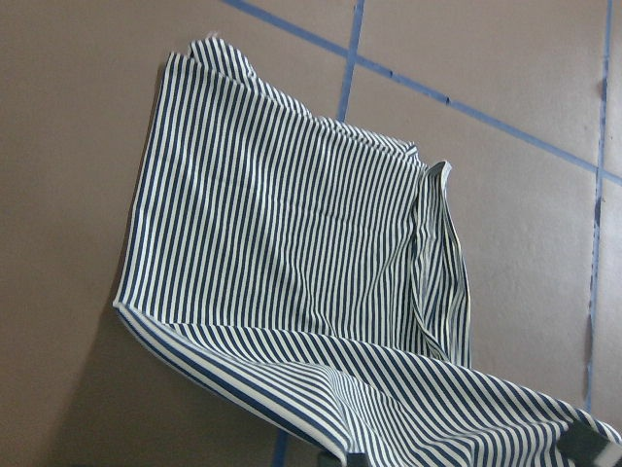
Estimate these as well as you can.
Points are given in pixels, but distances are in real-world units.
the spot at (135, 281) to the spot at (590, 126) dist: 24.0in
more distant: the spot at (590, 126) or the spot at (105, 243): the spot at (590, 126)
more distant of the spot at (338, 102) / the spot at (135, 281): the spot at (338, 102)
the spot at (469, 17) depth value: 21.3in
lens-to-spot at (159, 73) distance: 14.9in
